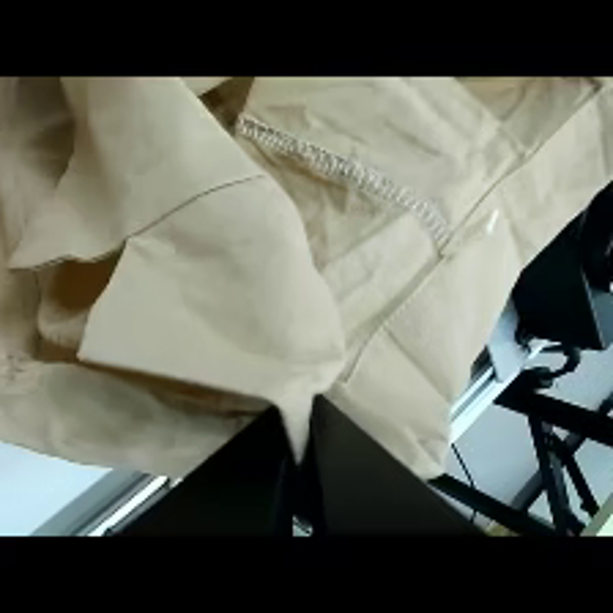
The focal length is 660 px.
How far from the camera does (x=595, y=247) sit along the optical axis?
49.3 centimetres

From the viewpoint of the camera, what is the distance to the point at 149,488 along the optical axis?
391mm

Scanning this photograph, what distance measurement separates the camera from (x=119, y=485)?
0.380m

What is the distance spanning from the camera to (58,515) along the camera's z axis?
14.25 inches

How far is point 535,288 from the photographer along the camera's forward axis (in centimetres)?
55.2

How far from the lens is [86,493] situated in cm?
36.9

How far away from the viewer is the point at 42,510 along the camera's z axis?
356 mm

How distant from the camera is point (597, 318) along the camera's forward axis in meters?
0.512

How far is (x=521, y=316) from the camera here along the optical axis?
583 mm
